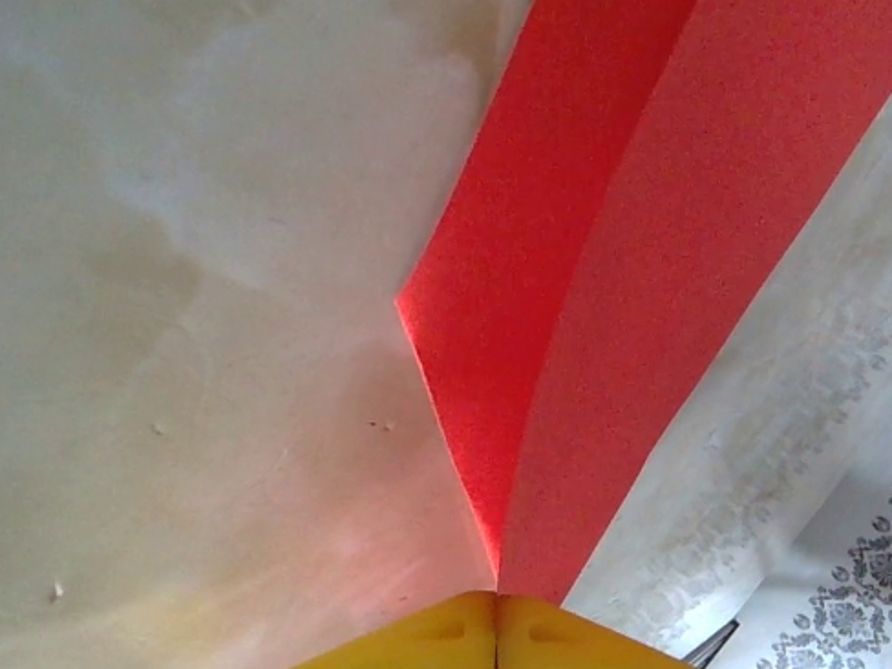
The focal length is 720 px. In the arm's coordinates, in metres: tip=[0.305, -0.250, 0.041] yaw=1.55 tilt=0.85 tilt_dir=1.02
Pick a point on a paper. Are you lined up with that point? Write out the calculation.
Paper: pixel (649, 253)
Going straight down, the gripper lands at: (374, 505)
Error right in the picture: about 0.052 m
Error up in the picture: about 0.022 m
Picture right, in the arm's axes = (cos(yaw), sin(yaw)) = (cos(1.55), sin(1.55)) = (0.021, 1.000)
Picture up, in the arm's axes = (-sin(yaw), cos(yaw)) = (-1.000, 0.021)
Move = error right * picture right + error up * picture up = 0.052 * (0.021, 1.000) + 0.022 * (-1.000, 0.021) = (-0.021, 0.052) m
Goal = tip + move = (0.305, -0.250) + (-0.021, 0.052) = (0.284, -0.198) m
Length of the move = sqrt((-0.021)^2 + 0.052^2) = 0.056 m
Lined up (within 0.02 m)? 0.056 >= 0.02, so no
